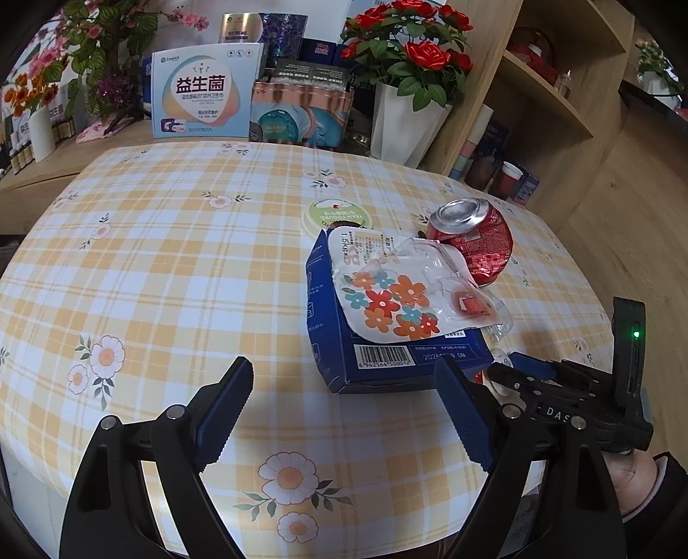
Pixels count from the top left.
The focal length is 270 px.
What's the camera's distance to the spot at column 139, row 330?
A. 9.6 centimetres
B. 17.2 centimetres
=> B
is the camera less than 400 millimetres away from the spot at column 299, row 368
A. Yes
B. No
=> A
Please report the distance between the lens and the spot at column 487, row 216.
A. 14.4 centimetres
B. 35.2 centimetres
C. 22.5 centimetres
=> C
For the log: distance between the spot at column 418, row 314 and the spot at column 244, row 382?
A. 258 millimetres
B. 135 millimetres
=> B
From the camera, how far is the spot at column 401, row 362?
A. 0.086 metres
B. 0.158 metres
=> B
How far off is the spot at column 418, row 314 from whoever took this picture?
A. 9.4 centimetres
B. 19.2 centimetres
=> B
